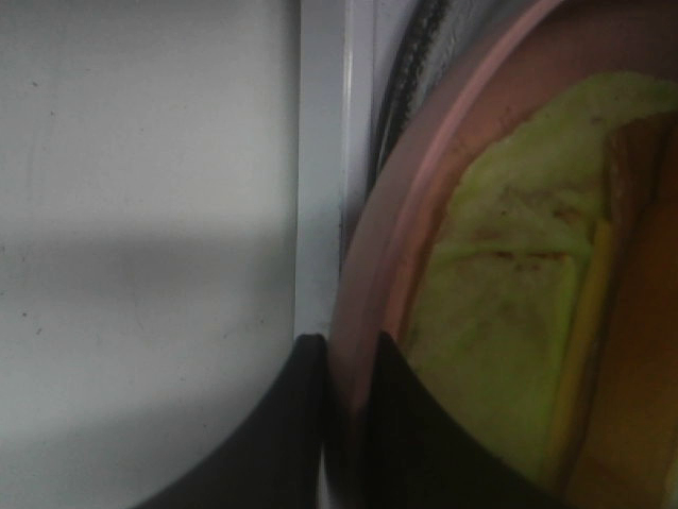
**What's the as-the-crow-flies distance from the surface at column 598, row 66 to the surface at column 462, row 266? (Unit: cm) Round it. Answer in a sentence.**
Going straight from the surface at column 598, row 66 to the surface at column 462, row 266 covers 6 cm.

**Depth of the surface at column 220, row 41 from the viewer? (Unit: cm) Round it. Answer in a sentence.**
From where the picture was taken, the surface at column 220, row 41 is about 16 cm away.

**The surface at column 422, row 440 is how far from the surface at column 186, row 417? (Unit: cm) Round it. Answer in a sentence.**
The vector from the surface at column 186, row 417 to the surface at column 422, row 440 has a length of 11 cm.

